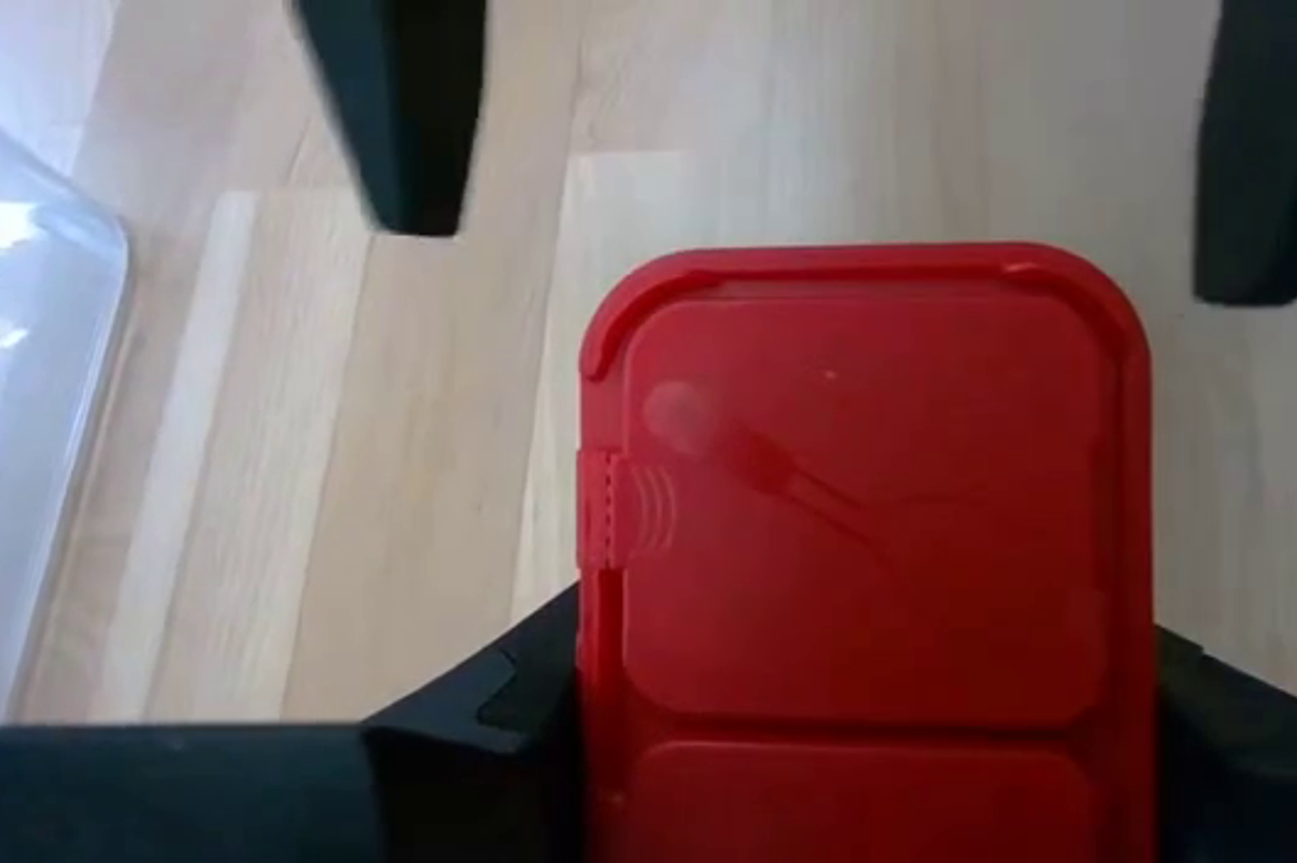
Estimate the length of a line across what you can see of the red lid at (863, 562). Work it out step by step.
True size ≈ 4.5 cm
Edges: (577, 562), (1148, 562)
Apparent size = 1148 - 577 = 571 px
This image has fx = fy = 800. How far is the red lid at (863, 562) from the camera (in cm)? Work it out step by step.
Distance from the camera = focal length × true size / apparent size = 800 × 4.5 / 571 = 6.3 cm
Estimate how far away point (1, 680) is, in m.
0.165
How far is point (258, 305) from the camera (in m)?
0.177
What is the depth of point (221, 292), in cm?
17.9
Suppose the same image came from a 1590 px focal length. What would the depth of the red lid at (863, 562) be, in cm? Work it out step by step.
Distance from the camera = focal length × true size / apparent size = 1590 × 4.5 / 571 = 12.5 cm
